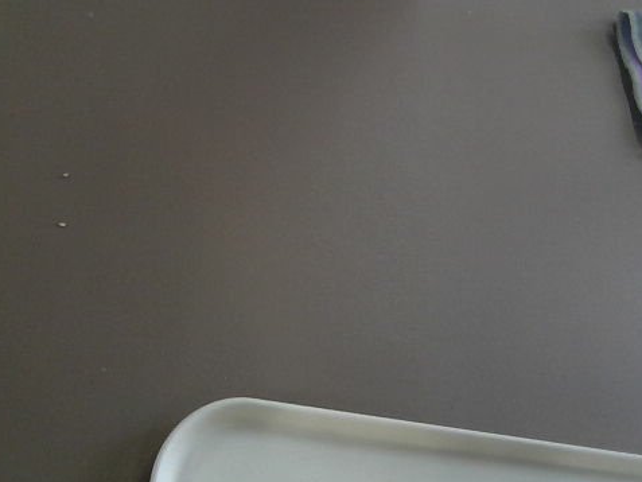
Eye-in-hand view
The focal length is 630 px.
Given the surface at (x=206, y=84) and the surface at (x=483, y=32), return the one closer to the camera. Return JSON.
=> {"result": "surface at (x=206, y=84)"}
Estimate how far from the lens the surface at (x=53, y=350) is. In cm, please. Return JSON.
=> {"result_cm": 26}
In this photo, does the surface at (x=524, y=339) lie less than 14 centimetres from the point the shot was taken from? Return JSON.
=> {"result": false}
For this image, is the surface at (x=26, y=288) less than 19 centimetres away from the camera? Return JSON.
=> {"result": false}
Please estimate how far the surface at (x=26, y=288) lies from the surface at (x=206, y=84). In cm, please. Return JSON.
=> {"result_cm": 14}
